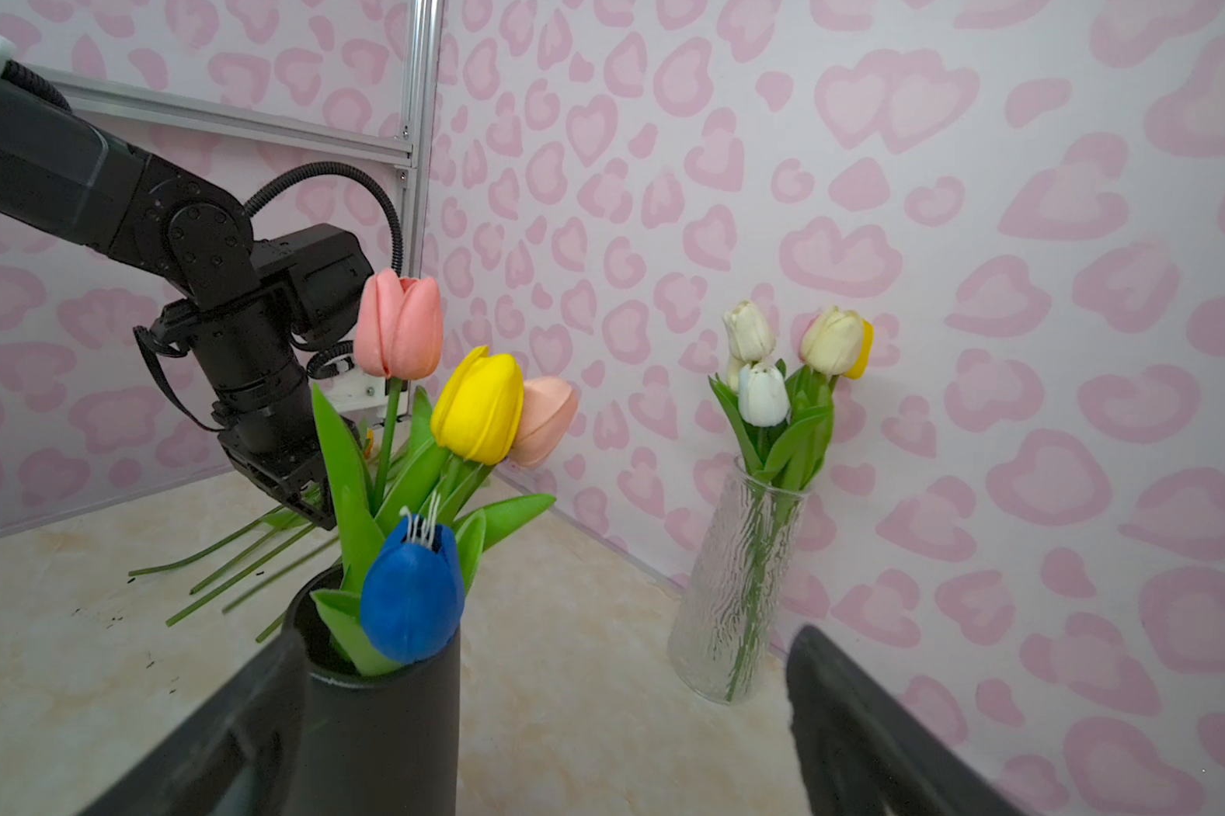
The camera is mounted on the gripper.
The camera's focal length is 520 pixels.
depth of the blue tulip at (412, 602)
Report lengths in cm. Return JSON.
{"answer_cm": 16}

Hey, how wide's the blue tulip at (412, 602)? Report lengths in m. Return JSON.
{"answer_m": 0.03}

